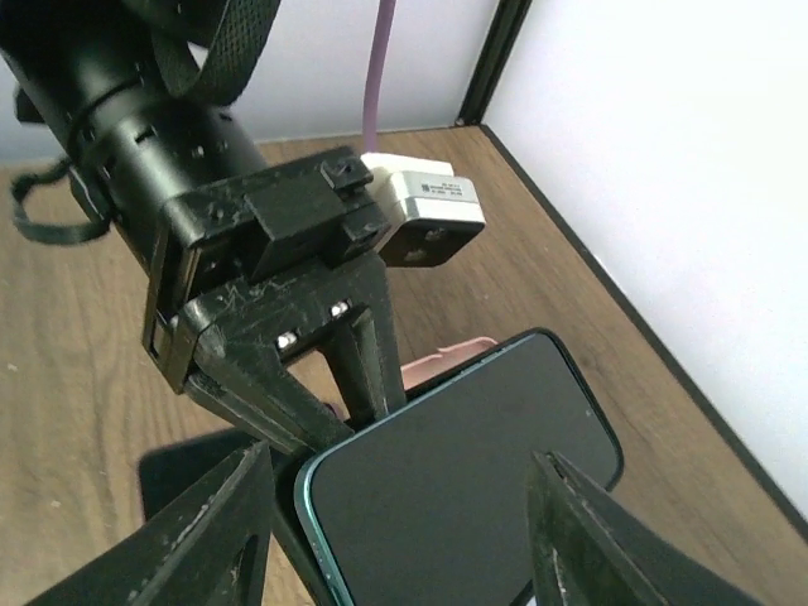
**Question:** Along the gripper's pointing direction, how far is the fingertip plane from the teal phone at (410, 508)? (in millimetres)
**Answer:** 36 mm.

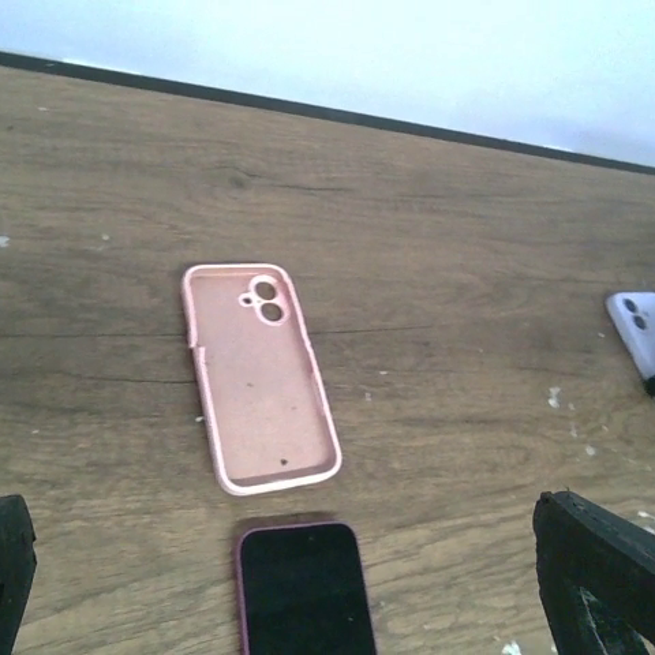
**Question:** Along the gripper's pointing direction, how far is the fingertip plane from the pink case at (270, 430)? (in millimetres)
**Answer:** 198 mm.

